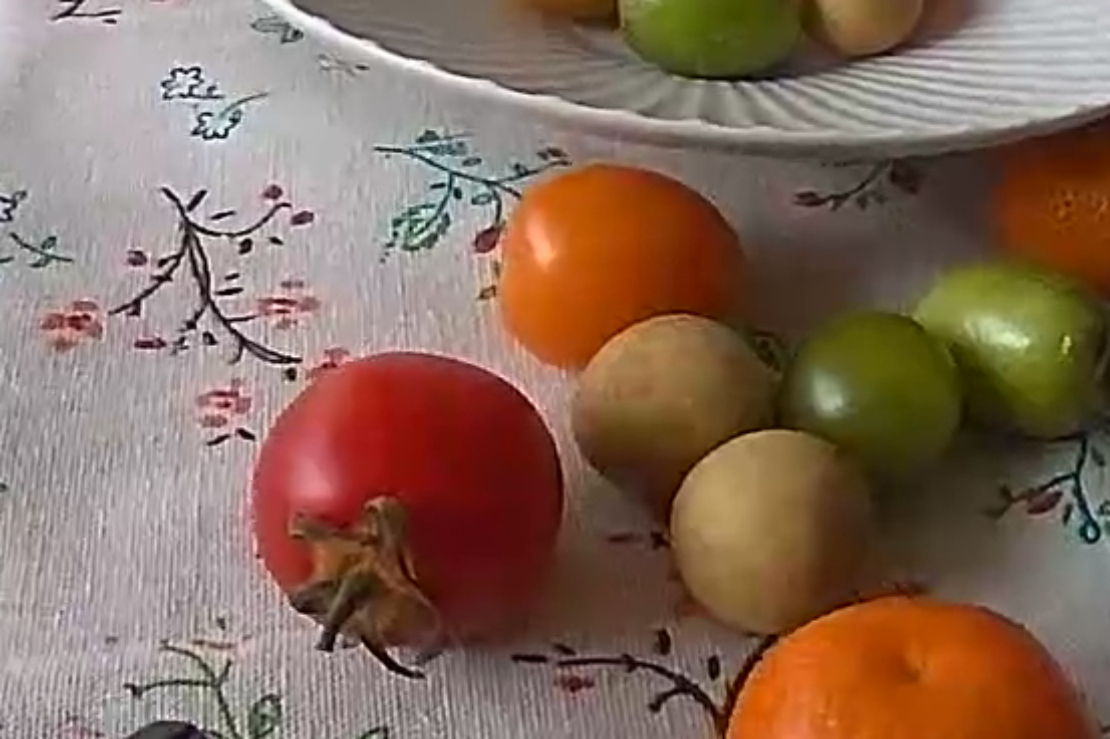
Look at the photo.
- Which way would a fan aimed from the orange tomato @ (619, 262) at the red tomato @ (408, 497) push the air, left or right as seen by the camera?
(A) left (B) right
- A
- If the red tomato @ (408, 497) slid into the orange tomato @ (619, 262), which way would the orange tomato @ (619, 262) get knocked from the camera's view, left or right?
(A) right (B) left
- A
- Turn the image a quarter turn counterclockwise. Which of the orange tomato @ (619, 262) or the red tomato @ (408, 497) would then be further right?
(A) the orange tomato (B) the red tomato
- B
